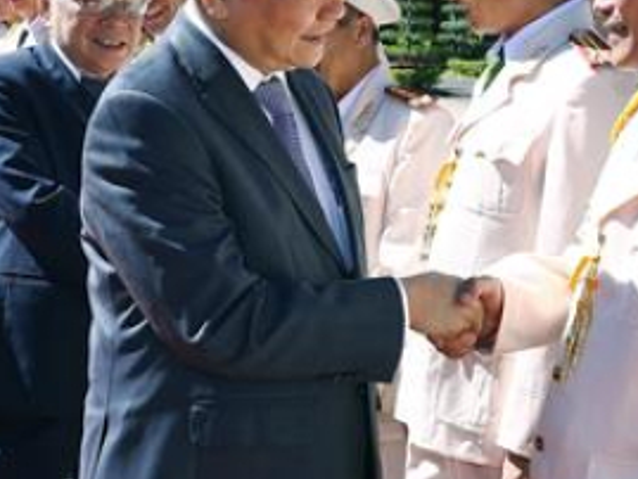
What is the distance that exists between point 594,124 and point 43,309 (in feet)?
4.75

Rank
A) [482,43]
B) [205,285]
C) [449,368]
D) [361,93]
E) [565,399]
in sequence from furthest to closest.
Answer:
[482,43] → [361,93] → [449,368] → [565,399] → [205,285]

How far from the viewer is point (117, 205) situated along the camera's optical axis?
224 centimetres

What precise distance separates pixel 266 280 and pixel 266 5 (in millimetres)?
436

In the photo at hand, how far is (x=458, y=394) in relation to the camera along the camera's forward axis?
3375mm

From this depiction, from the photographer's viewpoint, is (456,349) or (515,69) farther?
(515,69)

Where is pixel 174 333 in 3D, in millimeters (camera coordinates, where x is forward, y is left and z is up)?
(2202, 217, -140)

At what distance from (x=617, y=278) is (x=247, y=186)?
81cm

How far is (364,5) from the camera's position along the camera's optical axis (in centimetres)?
487

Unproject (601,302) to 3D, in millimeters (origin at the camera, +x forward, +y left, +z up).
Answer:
(2751, -526, -117)

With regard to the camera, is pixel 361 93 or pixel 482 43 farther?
pixel 482 43

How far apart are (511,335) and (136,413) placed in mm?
720

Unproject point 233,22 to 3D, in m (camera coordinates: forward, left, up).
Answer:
(2.33, 0.14, 0.35)

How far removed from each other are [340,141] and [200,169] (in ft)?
1.58

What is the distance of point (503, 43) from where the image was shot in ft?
12.0

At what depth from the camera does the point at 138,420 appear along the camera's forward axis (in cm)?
232

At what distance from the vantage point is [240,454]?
7.54 feet

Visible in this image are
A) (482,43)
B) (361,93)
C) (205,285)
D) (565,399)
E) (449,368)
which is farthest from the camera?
(482,43)

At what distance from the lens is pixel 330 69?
4.59 m

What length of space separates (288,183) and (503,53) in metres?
1.43

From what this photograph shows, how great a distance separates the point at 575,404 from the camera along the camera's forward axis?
8.99 feet

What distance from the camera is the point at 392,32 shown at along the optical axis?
34238 mm

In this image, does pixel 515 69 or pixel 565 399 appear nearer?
pixel 565 399
